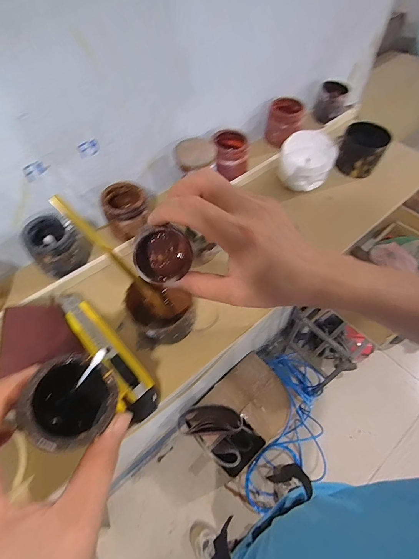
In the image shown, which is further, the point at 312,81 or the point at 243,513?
the point at 243,513

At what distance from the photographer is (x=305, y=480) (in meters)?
0.46

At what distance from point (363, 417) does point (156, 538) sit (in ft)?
3.41

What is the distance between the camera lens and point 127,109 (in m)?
0.35

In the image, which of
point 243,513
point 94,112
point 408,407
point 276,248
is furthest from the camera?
point 408,407

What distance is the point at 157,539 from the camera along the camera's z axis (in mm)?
1201

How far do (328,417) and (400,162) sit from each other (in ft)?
4.17

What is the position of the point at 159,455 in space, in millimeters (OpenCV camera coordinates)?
(-223, 789, 1355)

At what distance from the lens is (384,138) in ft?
1.41

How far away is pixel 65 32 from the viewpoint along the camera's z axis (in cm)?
27.0

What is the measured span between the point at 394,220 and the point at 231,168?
113.7 centimetres

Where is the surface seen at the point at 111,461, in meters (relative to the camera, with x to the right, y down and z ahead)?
(-0.063, 0.118, 0.195)

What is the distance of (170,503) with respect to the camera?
4.198ft

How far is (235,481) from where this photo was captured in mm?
1299

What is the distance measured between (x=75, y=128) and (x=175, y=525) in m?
1.44

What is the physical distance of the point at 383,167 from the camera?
559 millimetres

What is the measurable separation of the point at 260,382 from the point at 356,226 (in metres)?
0.88

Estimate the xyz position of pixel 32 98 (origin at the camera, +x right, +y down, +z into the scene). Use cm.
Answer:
(-16.6, -16.9, 28.3)

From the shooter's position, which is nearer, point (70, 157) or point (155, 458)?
point (70, 157)

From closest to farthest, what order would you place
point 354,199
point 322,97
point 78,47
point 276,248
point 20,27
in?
1. point 276,248
2. point 20,27
3. point 78,47
4. point 322,97
5. point 354,199

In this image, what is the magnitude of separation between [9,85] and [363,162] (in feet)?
1.43

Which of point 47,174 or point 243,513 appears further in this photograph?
point 243,513

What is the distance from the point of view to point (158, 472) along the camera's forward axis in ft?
4.35
